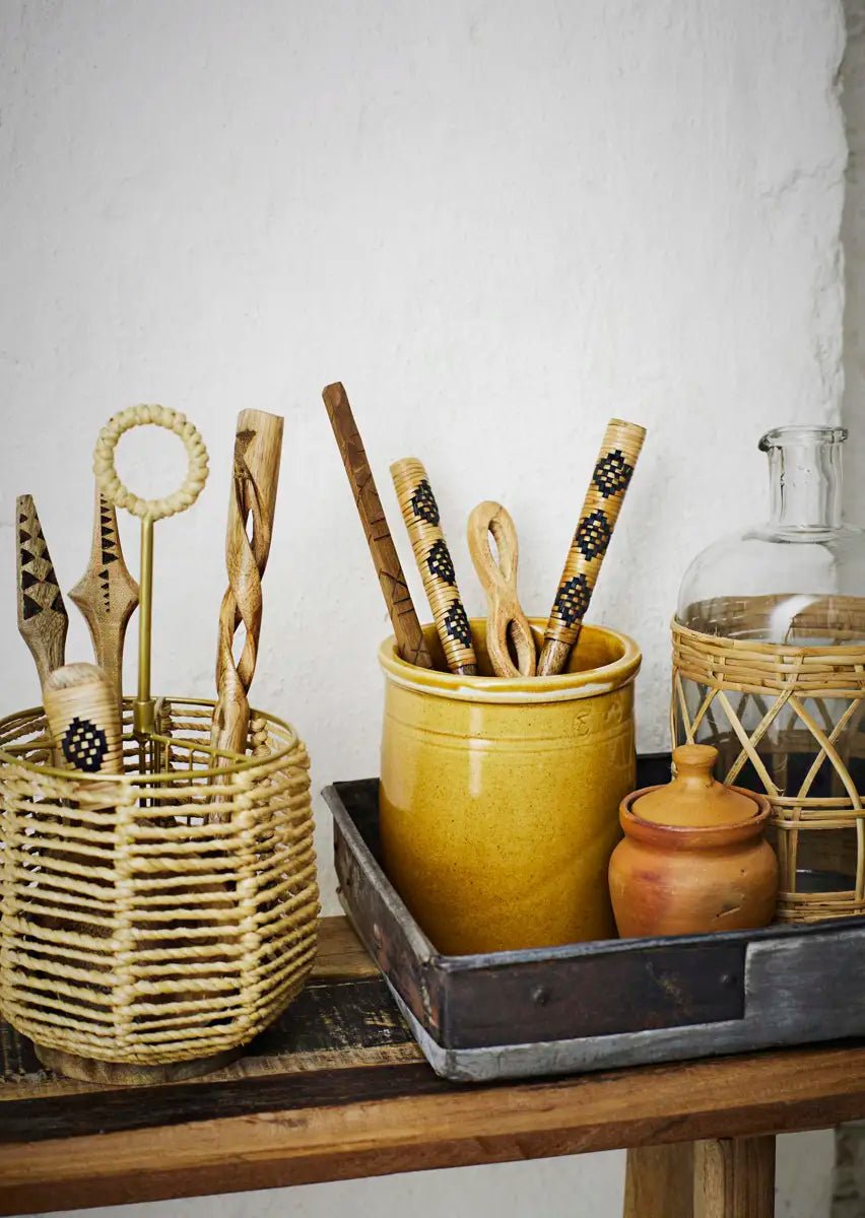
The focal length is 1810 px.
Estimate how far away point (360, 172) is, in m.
1.164
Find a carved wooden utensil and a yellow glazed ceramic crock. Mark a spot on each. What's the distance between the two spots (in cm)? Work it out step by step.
Carved wooden utensil: at (245, 568), depth ≈ 96.8 cm
Yellow glazed ceramic crock: at (508, 794), depth ≈ 99.2 cm
Offset across the image ≈ 18.7 cm
Depth offset = 99.2 - 96.8 = 2.4 cm
Straight-line distance = √(offset across the image² + depth offset²) = √(18.7² + 2.4²) = 18.9 cm
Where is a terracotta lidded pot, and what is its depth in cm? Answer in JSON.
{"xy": [692, 854], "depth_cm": 96.1}
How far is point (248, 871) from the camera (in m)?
0.913
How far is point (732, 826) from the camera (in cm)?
95.4
